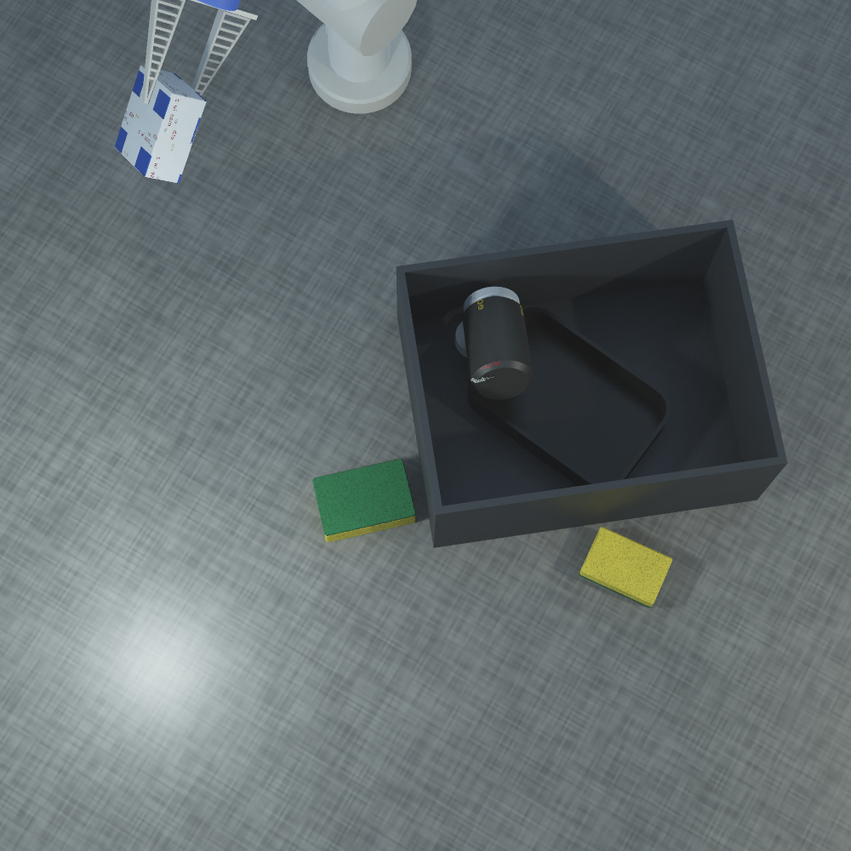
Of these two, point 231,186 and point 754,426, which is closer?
point 754,426

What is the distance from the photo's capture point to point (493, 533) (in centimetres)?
195.4

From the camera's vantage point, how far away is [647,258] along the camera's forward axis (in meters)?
1.978

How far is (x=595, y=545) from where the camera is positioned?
1.957 m

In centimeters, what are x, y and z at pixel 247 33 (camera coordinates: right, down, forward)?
(-23.7, -52.2, 218.2)

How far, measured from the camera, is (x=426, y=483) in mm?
1921

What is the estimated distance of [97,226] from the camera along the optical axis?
6.890ft

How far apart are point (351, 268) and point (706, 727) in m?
0.717

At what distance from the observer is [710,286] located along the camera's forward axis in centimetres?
204.8

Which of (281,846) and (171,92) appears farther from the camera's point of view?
(281,846)

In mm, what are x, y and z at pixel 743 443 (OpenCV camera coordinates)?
(387, 22, 1995)

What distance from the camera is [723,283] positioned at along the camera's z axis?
6.488ft

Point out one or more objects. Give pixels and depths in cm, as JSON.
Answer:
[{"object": "box", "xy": [160, 127], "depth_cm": 176.9}]

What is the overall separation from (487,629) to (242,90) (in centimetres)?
78.0

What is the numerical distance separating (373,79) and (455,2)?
0.177 m

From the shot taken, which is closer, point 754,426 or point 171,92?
point 171,92

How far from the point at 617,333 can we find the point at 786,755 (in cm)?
55.3

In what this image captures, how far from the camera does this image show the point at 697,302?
207.4cm
